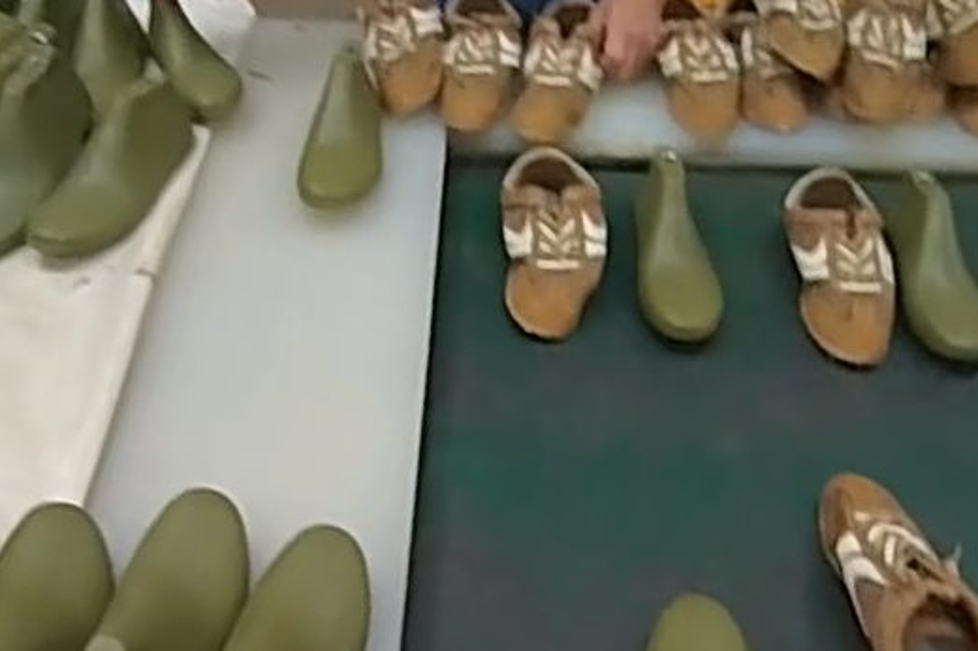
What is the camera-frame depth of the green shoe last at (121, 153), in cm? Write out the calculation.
Opposite edges: (171, 84), (46, 263)
Actual size across the view ≈ 20.5 cm
Size in the image = sqrt((171 - 46)^2 + (263 - 84)^2) = 218 px
Focal length ≈ 1110 px
Distance from the camera = focal length * actual size / size in the image = 1110 * 20.5 / 218 = 104.4 cm
